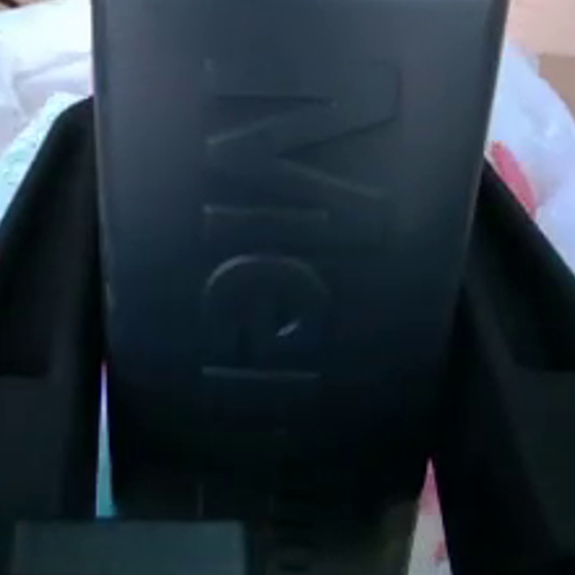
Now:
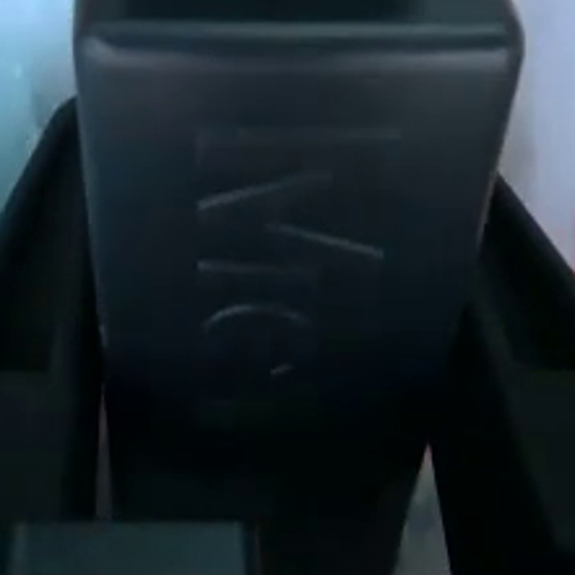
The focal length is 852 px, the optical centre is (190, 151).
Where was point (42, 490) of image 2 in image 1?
on the gripper
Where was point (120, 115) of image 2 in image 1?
on the gripper
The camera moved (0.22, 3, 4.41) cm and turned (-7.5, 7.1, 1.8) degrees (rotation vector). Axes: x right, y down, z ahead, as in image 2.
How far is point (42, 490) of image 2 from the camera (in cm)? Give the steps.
Match in image 1: it moves with the camera, so can't triangulate
Estimated depth ≈ 6.6 cm
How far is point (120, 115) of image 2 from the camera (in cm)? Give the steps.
Match in image 1: it moves with the camera, so can't triangulate
Estimated depth ≈ 6.7 cm
